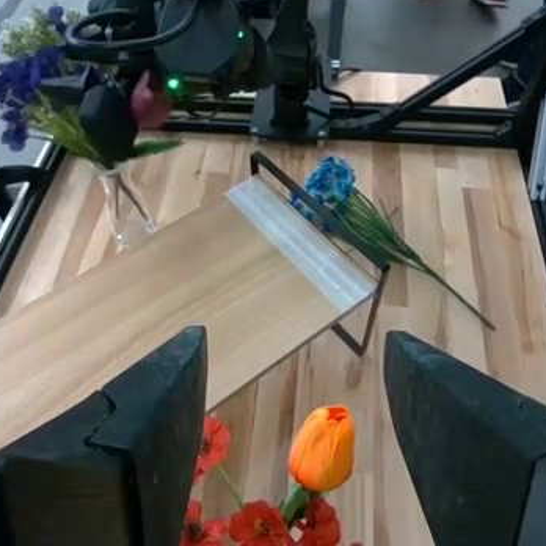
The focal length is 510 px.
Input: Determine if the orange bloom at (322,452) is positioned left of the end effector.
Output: no
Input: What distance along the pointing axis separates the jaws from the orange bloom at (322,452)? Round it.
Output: 11 centimetres
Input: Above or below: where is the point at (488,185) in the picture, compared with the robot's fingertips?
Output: above
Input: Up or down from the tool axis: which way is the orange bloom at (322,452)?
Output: down
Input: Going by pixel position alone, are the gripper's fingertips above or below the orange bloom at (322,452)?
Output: above
